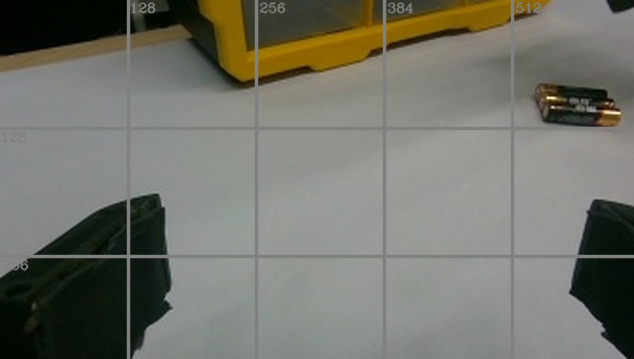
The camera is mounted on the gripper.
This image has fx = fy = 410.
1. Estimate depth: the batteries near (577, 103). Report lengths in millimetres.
291 mm.
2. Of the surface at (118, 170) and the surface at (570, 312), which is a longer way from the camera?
The surface at (118, 170).
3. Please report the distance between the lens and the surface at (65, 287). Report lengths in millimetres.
62 mm.
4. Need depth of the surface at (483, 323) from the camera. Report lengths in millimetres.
172 mm.
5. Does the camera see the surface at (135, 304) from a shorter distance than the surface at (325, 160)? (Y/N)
Y.
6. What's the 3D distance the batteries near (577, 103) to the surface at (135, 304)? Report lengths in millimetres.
318 mm.
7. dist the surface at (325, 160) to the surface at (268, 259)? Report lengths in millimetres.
85 mm.
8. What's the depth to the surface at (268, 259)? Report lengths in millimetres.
201 mm.
